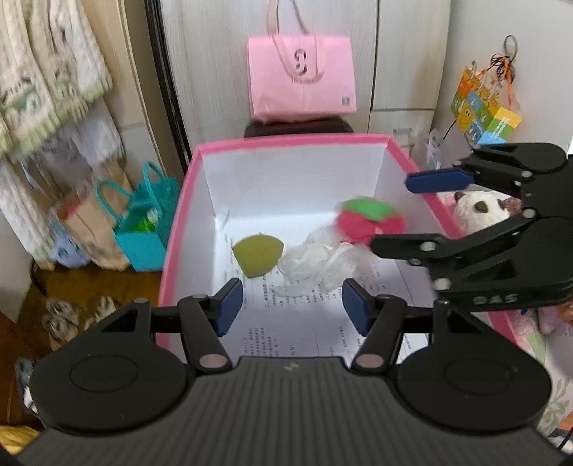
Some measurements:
(1) For this image, determine the depth of the yellow-green sponge at 257,255.
Solution: ~24.6 centimeters
(2) For this image, determine the depth of the white plush toy at 478,212.
Solution: ~25.7 centimeters
(3) For this image, determine the depth of the pink tote bag at 303,81.
Solution: ~69.6 centimeters
(4) For this image, determine the depth of the pink box at 179,229.
Solution: ~17.6 centimeters
